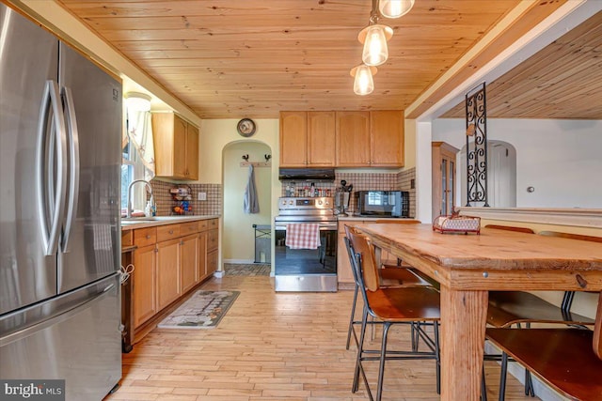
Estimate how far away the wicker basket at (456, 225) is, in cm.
139.0
